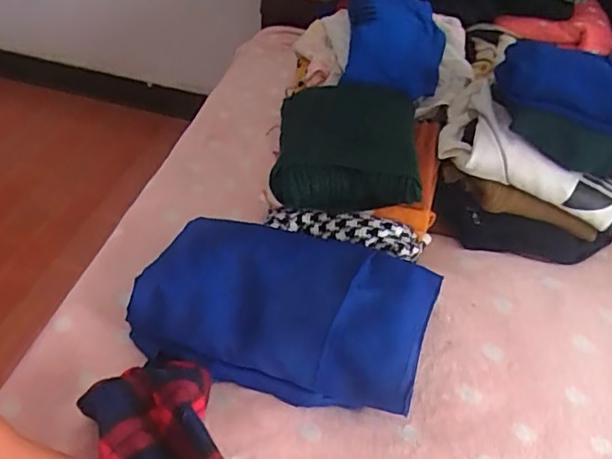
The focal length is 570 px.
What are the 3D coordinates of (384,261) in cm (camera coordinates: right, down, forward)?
(9.6, 3.9, 68.9)

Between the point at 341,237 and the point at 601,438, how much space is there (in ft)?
1.229

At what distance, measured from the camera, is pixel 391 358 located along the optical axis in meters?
0.572

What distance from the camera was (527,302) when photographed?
2.395 ft

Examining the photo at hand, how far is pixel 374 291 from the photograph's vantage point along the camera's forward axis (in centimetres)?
63.4

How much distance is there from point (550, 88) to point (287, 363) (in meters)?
0.466

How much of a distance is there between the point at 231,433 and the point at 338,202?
312 millimetres

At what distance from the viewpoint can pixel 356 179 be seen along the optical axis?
0.708 meters

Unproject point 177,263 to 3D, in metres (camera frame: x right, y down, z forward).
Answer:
(-0.160, 0.042, 0.705)

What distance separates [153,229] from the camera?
87.2cm

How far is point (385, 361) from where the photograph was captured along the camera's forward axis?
571 millimetres

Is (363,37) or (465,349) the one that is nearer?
(465,349)

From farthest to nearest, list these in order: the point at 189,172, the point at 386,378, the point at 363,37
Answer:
the point at 189,172, the point at 363,37, the point at 386,378

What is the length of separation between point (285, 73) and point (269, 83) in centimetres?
3.9

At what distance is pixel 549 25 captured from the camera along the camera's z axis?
975mm

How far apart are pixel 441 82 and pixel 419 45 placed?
6.9cm

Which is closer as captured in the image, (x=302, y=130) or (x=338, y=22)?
(x=302, y=130)

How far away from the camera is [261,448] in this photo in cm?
60.8

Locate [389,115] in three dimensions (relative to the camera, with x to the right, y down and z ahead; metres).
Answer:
(0.104, -0.143, 0.711)

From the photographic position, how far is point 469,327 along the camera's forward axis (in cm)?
70.7

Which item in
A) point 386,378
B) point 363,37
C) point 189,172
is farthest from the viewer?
point 189,172

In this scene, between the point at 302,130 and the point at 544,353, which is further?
the point at 302,130

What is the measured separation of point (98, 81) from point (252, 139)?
1161mm
